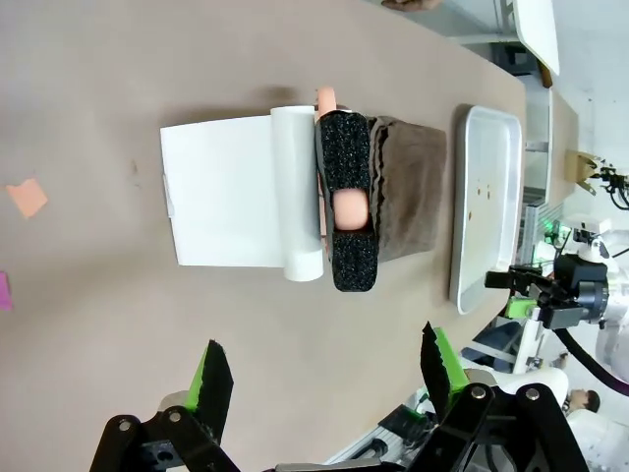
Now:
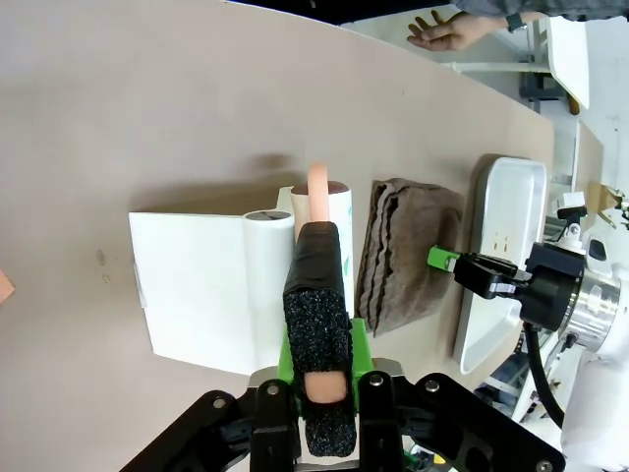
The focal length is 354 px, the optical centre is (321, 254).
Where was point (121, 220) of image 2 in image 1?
[152, 136]
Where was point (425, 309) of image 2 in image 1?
[418, 242]
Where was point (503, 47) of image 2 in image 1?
[473, 25]
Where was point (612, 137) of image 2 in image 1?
[586, 107]
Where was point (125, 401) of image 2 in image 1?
[150, 318]
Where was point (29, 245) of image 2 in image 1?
[68, 156]
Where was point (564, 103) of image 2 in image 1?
[537, 77]
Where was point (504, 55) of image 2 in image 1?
[475, 33]
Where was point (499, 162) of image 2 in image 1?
[475, 110]
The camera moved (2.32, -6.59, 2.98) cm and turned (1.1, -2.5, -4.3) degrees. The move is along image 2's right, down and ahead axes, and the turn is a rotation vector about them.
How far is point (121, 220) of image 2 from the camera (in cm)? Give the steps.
Same point in image 1: (152, 136)
Lens distortion: too large to triangulate
Depth by eye ≈ 19.8 cm
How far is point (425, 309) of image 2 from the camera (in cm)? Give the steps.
Same point in image 1: (418, 242)
Lens distortion: small
Corrected for the turn = (418, 242) rotated by (-1.1, 2.5, 4.3) degrees = (435, 257)
Shift in y = 257 − 309 = -52 px
Pixels from centre = 257 − 254 = 3 px
Depth = (focal length × move down − pixels from centre × move ahead) ÷ shift = (354 × (-6.59) − 3 × 2.98) ÷ (-52) = (-2332.86 − 8.94) ÷ (-52) = -2341.8 ÷ (-52) = 45.0 cm
